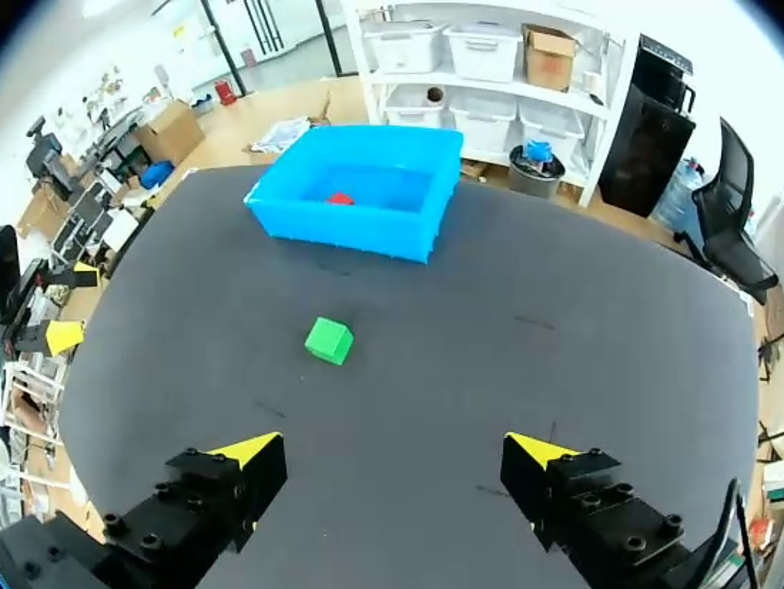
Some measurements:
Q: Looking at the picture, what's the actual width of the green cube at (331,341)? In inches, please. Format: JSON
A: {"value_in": 1.5}
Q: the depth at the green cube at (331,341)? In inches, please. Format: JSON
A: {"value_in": 10.1}
